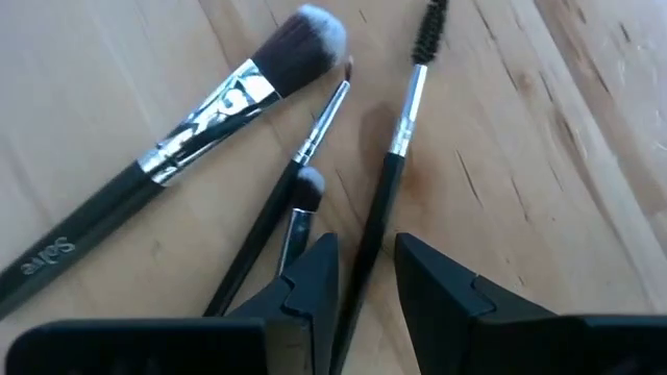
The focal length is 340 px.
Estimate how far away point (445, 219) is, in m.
0.111
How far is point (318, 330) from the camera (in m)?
0.065
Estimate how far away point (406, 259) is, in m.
0.092
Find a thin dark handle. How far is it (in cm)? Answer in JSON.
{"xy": [121, 198], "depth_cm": 10.3}
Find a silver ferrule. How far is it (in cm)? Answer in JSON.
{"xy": [246, 94], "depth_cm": 10.2}
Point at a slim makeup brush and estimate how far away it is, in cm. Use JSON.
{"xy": [302, 51], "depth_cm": 10.1}
